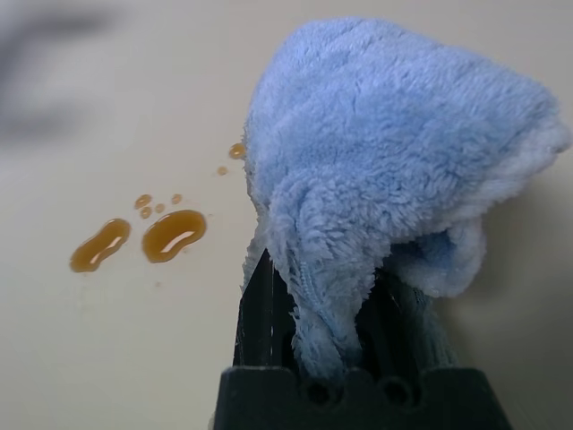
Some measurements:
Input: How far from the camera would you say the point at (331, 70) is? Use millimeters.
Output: Approximately 78mm.
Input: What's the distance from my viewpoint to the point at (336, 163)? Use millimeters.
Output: It's 70mm away.
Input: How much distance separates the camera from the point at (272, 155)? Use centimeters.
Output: Estimated at 7.7cm.
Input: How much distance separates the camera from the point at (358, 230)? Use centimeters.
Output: It's 7.0cm away.
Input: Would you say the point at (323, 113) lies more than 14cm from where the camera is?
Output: No.
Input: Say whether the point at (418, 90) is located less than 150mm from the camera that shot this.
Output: Yes.
